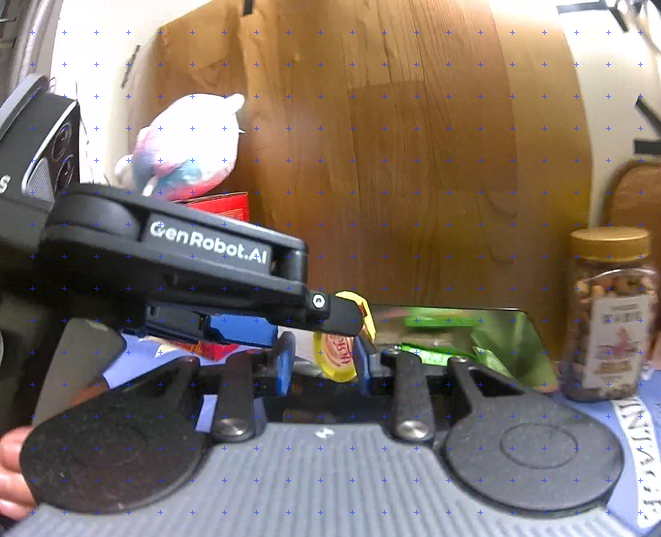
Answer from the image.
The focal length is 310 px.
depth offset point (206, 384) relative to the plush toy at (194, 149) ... -211 millimetres
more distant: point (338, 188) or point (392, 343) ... point (338, 188)
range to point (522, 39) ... 193 millimetres
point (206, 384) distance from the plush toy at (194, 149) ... 286 millimetres
